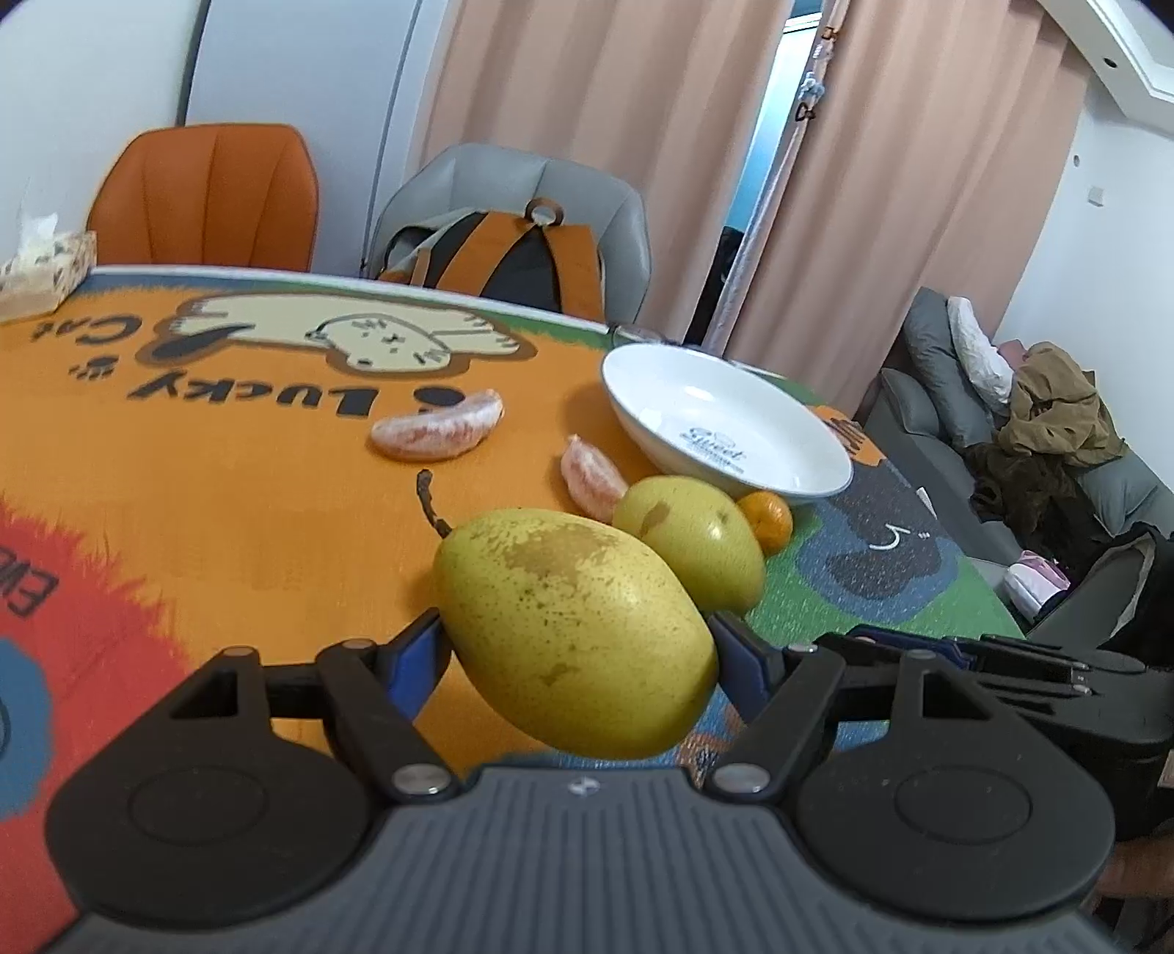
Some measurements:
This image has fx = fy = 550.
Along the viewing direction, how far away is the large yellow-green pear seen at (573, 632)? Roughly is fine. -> 11 centimetres.
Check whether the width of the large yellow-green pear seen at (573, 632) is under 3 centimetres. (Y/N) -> N.
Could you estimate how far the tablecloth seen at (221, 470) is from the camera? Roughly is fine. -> 25 centimetres.
